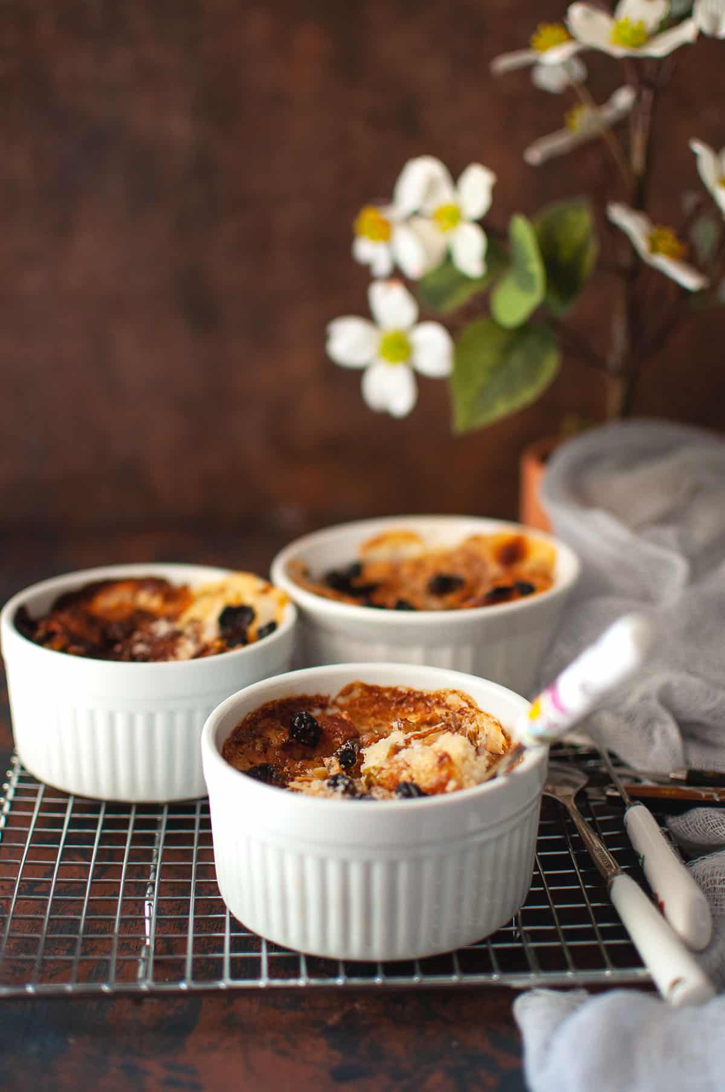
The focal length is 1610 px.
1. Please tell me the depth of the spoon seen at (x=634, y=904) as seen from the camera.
43.7 cm
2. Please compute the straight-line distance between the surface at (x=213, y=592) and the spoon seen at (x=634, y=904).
20.7 cm
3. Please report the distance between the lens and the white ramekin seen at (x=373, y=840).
42.1 cm
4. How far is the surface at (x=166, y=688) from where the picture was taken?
50.7 cm
